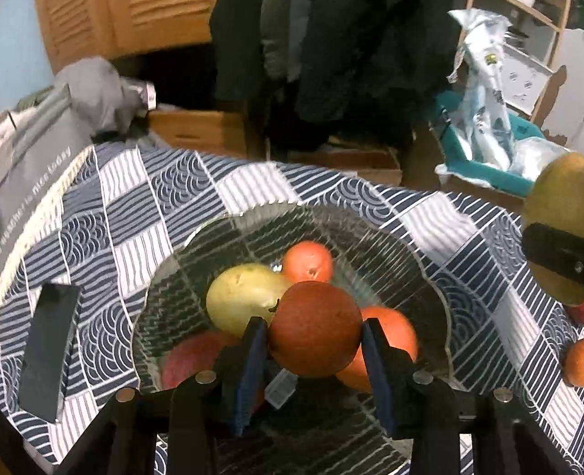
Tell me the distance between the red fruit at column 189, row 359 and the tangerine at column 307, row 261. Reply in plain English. Around 12.0 centimeters.
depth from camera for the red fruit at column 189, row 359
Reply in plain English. 16.3 centimeters or so.
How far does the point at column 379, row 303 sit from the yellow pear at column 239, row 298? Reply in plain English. That's roughly 13.0 centimeters.
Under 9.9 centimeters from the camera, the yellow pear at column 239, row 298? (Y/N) N
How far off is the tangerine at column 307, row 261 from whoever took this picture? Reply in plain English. 22.8 centimeters, roughly.
